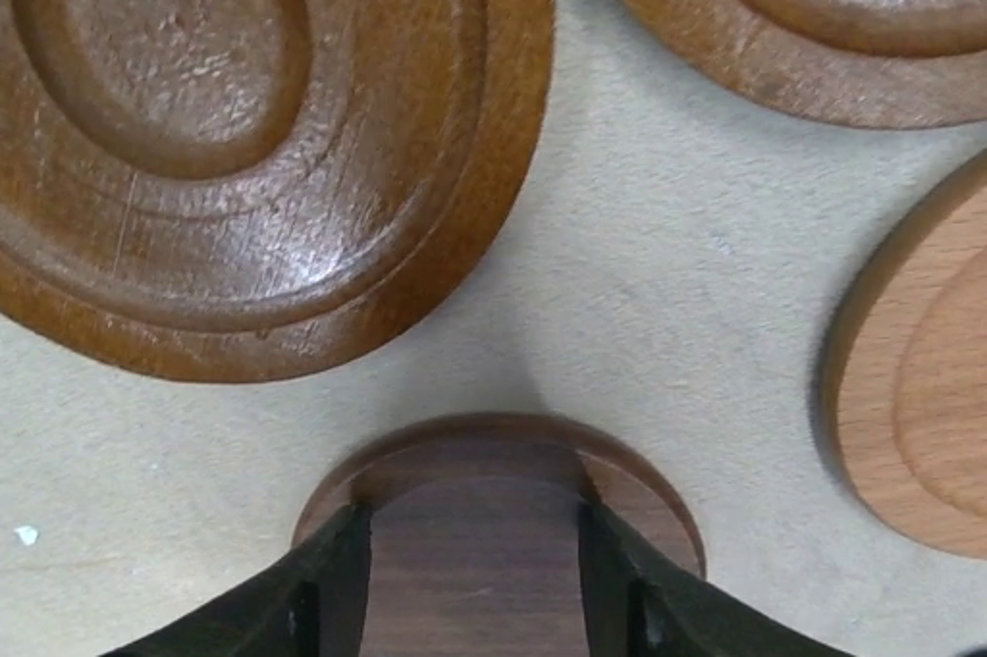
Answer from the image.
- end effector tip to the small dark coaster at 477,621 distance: 3.2 cm
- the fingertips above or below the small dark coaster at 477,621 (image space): above
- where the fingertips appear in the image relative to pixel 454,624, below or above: above
